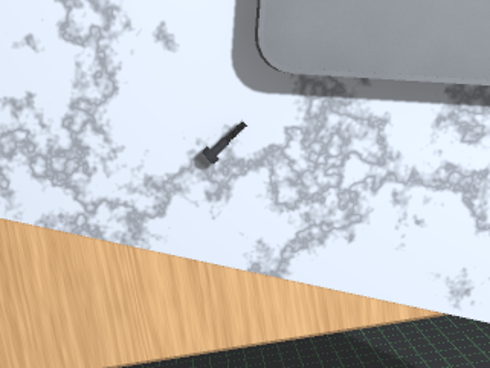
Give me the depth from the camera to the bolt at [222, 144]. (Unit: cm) 31.5
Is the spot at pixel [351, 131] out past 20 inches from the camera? no
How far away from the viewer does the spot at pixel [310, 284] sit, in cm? 33.5
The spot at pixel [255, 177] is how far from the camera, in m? 0.325
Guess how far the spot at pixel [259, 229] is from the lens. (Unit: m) 0.328
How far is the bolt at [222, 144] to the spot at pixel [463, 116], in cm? 10.2
